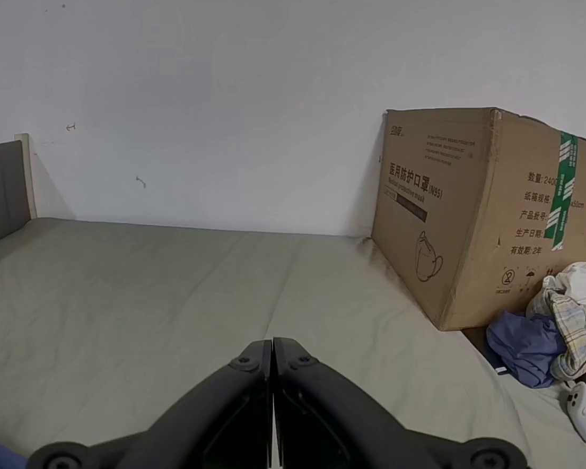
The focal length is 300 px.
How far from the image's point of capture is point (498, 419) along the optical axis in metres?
0.381

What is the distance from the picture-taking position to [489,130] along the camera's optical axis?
1.588ft

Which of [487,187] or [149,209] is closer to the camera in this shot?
[487,187]

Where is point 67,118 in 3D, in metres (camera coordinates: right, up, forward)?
(-0.929, 0.465, 0.944)

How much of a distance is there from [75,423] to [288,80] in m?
1.108

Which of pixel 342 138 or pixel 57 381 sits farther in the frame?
pixel 342 138

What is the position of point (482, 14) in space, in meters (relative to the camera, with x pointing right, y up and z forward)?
(0.823, 0.902, 0.877)

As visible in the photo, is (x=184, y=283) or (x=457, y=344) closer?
(x=457, y=344)

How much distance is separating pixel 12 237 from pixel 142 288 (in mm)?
724

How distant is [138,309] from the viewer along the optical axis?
0.610 meters

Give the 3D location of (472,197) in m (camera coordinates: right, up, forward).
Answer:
(0.374, 0.070, 0.555)

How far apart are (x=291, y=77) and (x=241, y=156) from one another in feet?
1.133

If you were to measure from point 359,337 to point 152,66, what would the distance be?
110.4cm

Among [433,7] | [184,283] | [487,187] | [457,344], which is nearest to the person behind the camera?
[487,187]

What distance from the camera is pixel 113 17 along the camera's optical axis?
81.9 cm

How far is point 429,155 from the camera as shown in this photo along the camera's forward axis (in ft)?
2.403

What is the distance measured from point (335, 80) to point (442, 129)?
1.598ft

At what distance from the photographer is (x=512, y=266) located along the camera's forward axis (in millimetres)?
581

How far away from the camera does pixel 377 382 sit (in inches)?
19.20

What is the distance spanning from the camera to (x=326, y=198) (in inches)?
45.14

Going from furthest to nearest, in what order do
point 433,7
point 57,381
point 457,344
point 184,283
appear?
point 433,7
point 184,283
point 457,344
point 57,381

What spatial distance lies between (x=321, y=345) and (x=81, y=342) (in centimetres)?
47.7

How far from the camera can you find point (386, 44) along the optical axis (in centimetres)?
93.8
